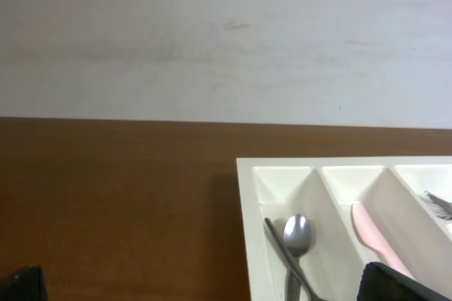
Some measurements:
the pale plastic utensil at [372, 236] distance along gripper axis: 8 inches
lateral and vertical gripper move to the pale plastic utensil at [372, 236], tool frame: right by 7 inches; down by 6 inches
